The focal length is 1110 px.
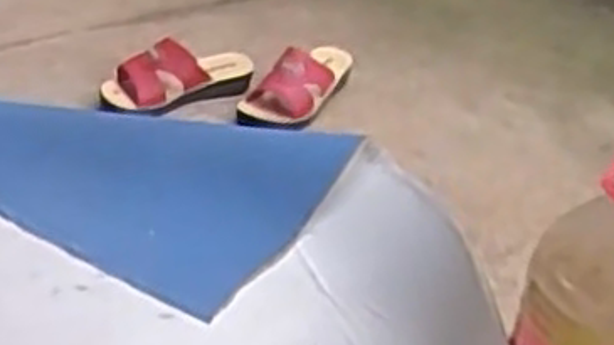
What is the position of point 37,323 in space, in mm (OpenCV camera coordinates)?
(-279, 158, 1147)

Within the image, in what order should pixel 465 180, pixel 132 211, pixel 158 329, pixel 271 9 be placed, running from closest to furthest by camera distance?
pixel 158 329 → pixel 132 211 → pixel 465 180 → pixel 271 9

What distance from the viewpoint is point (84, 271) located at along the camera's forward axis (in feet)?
3.942

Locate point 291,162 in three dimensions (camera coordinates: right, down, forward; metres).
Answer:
(-0.019, -0.012, 1.330)

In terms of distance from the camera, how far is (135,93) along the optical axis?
146.1cm

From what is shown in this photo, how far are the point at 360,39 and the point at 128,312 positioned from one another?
690mm

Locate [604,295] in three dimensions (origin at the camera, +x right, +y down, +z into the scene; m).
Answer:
(0.233, 0.096, 0.926)

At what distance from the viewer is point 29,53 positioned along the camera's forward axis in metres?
1.590

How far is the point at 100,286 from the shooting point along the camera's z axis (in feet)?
3.904

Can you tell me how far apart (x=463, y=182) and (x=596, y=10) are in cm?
57.7

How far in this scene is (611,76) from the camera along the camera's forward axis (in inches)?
67.10

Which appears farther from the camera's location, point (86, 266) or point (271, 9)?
point (271, 9)

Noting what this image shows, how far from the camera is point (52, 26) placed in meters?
1.629

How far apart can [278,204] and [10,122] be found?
350mm

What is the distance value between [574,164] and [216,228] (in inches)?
20.88

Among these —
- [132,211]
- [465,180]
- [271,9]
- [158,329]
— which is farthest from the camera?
[271,9]

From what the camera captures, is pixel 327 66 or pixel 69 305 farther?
pixel 327 66

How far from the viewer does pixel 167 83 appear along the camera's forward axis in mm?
1462

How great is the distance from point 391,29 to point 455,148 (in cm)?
29.3

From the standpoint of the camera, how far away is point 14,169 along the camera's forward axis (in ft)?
4.291

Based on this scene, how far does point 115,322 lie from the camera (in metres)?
1.160

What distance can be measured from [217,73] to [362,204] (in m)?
0.342
